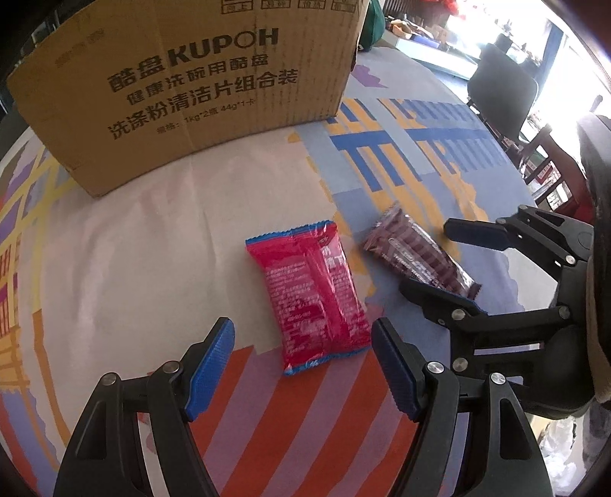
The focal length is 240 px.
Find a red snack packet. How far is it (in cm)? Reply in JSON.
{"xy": [311, 302], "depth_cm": 11.9}
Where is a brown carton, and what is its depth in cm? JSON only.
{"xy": [183, 88], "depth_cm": 10.1}
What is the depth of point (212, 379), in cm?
8.1
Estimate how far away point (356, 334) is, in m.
0.121
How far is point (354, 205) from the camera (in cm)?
15.9
